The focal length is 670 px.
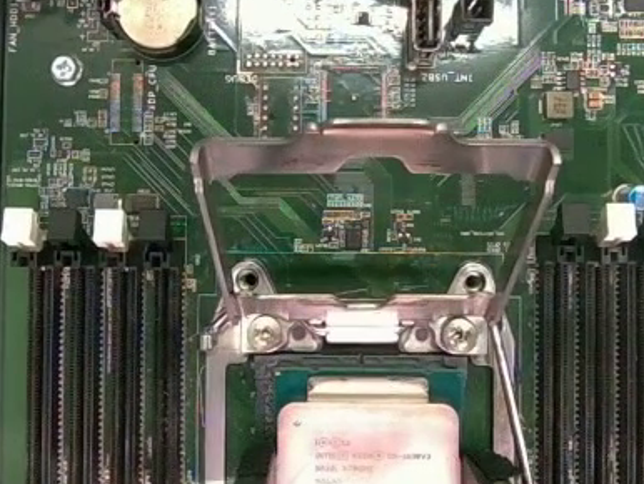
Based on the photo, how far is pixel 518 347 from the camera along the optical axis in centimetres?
16.3

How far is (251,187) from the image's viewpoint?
0.542ft

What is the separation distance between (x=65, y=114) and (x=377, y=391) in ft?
0.338

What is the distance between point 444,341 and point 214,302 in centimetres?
5.7

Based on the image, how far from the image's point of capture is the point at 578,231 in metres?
0.146

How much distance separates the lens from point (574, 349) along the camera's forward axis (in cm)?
16.2

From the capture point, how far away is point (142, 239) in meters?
0.149

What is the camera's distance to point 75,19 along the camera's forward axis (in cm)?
16.6

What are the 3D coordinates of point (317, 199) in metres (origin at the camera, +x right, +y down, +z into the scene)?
(-0.001, -0.011, 0.165)

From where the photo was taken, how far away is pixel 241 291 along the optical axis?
16.4 cm

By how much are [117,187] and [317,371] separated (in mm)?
67

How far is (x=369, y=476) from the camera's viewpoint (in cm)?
15.5

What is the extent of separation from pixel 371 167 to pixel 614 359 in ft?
0.249

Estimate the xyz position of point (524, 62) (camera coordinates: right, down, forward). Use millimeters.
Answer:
(51, -45, 165)

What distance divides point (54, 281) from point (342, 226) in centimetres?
7.2

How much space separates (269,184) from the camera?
0.542 feet

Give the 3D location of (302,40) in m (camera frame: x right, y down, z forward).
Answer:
(-0.005, -0.051, 0.165)
